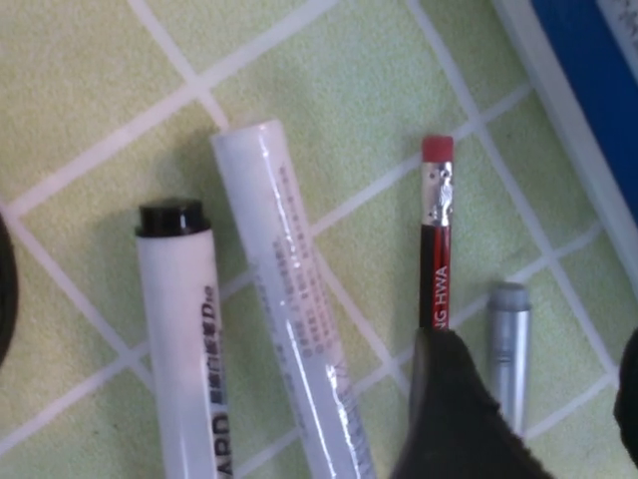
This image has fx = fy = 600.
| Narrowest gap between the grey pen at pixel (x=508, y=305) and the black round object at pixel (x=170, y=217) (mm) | 70 |
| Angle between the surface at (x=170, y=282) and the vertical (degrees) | 82 |
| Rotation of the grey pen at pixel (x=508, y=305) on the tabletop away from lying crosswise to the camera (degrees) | 86 |
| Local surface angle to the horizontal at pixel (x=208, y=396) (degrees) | 15 |
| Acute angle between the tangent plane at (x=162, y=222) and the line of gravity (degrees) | 73 |
